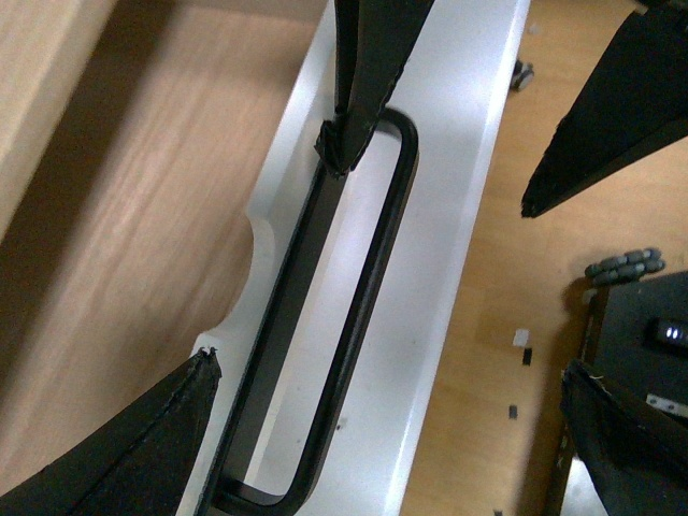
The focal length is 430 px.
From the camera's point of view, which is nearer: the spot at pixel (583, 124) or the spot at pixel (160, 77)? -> the spot at pixel (583, 124)
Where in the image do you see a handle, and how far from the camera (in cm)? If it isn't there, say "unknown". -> (362, 312), 16cm
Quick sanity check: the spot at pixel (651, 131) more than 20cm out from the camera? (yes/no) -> no
